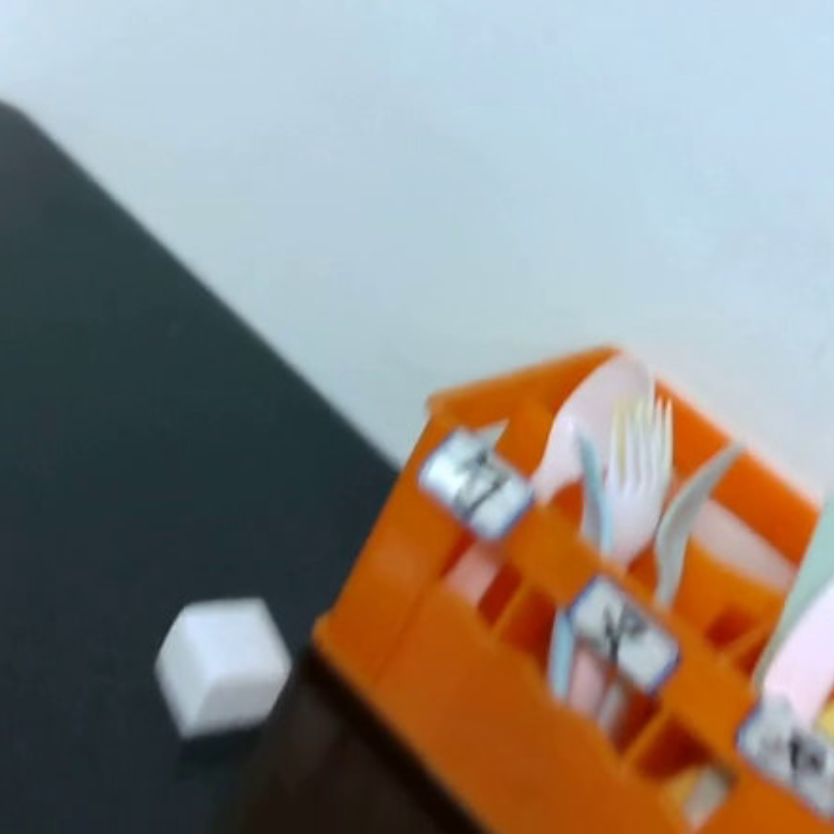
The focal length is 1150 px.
How wide does the white charger block at <222, 662> measure? Round it. -> 5 centimetres
